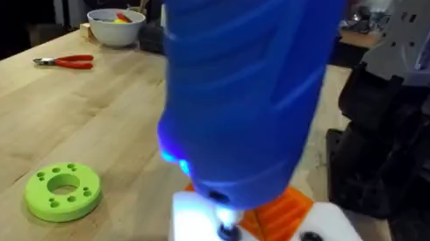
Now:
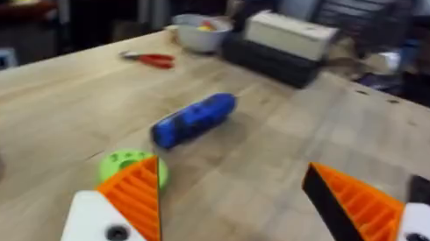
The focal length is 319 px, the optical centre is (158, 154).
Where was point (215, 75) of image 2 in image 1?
[137, 68]
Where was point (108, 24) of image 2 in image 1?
[23, 31]
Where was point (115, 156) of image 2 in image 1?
[41, 175]
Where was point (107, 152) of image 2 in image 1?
[32, 172]
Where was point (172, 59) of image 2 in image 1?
[90, 58]
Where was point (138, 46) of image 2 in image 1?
[53, 50]
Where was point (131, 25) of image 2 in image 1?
[46, 29]
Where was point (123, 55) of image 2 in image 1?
[38, 62]
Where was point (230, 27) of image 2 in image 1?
[143, 17]
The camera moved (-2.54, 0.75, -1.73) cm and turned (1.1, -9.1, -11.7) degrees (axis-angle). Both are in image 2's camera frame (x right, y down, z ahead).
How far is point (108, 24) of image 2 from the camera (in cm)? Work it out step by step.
Match in image 1: (23, 31)
Lens distortion: small
Corrected for the turn = (23, 31) rotated by (-1.1, 9.1, 11.7) degrees = (105, 25)
Disparity in x = 105 - 108 = -3 px, too small to triangulate
Depth by eye ~ 277.4 cm
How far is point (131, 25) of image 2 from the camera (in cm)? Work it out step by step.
Match in image 1: (46, 29)
Lens distortion: small
Corrected for the turn = (46, 29) rotated by (-1.1, 9.1, 11.7) degrees = (126, 26)
Disparity in x = 126 - 131 = -5 px, too small to triangulate
Depth by eye ~ 253.0 cm
